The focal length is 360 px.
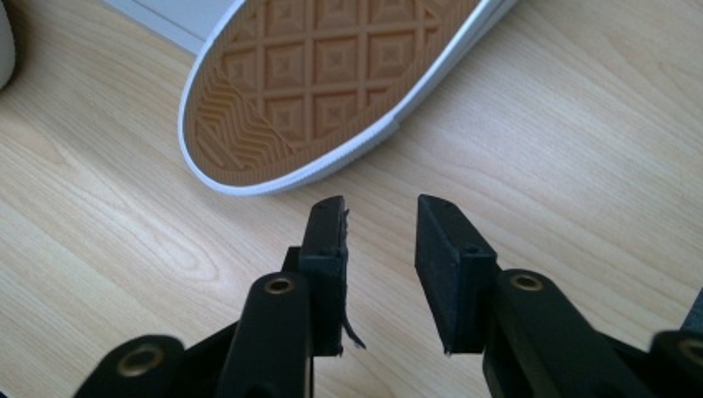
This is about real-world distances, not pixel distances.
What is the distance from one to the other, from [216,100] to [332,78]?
0.194 feet

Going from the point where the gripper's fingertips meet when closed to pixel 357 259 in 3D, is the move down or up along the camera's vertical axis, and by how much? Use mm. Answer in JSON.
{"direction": "down", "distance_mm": 24}

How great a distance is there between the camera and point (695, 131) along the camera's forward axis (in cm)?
19.7

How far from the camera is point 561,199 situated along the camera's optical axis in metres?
0.20

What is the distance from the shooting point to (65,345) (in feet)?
0.66

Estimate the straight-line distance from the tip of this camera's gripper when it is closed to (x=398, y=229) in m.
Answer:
0.09

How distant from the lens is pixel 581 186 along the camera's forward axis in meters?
0.20

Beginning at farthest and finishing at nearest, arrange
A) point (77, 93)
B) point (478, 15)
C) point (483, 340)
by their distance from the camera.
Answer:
point (77, 93), point (478, 15), point (483, 340)

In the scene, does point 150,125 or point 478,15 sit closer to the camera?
point 478,15

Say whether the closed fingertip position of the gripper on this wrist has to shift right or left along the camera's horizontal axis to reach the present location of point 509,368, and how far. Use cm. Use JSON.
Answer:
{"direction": "right", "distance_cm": 2.1}

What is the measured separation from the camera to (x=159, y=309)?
200 millimetres

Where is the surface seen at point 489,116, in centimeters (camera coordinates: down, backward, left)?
(-4.7, -20.4, -8.0)

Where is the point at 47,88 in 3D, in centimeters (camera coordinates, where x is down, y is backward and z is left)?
(-6.9, -22.2, 18.9)

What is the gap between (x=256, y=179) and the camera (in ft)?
0.55

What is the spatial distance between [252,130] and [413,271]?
0.362ft

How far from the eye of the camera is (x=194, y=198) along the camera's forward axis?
20.7 cm

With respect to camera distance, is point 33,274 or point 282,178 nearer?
point 282,178

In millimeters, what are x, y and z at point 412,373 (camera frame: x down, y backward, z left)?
(91, -188, -32)

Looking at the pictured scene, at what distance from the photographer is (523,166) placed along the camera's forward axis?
199mm

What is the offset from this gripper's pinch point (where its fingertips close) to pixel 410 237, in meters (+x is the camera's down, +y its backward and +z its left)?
(0.013, -0.085, -0.024)

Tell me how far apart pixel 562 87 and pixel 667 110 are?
0.06m

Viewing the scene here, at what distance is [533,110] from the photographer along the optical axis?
0.20 meters

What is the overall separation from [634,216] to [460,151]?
99 millimetres

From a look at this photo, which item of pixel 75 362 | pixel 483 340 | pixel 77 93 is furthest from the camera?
pixel 77 93

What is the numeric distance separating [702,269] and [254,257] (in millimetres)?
237

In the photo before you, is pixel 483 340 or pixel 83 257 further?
pixel 83 257

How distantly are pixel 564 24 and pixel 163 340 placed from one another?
251mm
